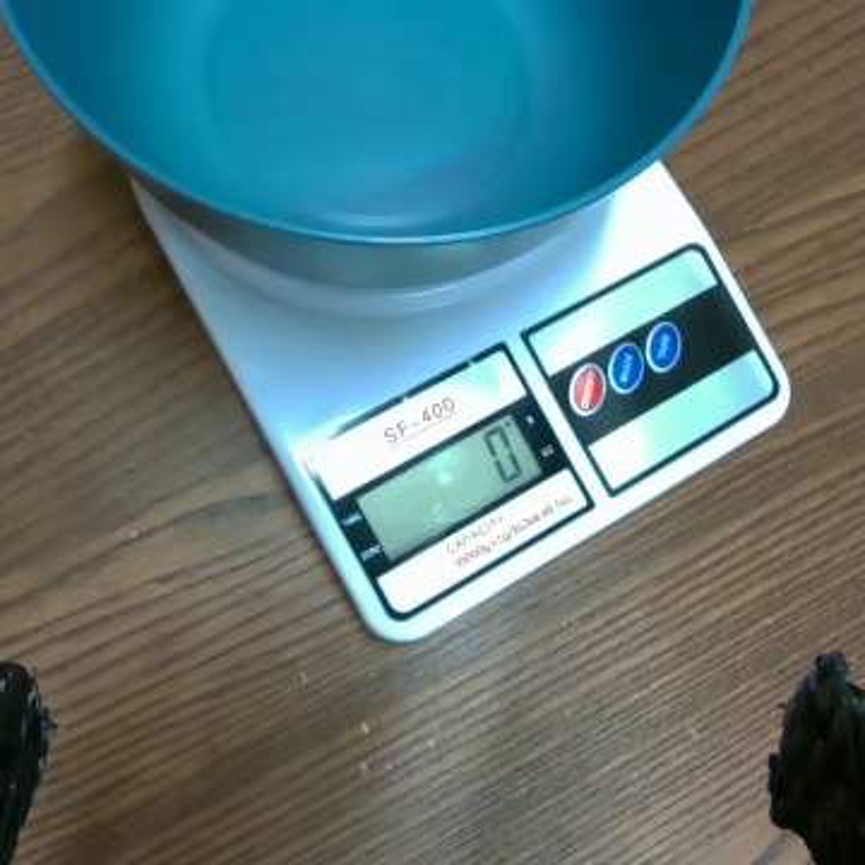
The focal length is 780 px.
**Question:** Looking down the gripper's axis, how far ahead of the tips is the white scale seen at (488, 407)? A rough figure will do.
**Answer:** About 14 cm, forward only.

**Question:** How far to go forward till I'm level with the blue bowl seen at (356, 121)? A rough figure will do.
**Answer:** About 17 cm.

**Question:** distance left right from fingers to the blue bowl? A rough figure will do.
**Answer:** Roughly 2 cm left for the blue bowl.

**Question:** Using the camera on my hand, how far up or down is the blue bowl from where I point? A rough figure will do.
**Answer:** Shift 5 cm up to line up.

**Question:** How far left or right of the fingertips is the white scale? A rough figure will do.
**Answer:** Probably 2 cm right.

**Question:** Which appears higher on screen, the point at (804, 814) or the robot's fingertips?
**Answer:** The robot's fingertips are higher in the image.

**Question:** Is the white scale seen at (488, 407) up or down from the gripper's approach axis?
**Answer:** Move down.

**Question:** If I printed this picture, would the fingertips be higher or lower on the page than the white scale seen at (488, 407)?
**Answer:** The fingertips are lower in the picture.

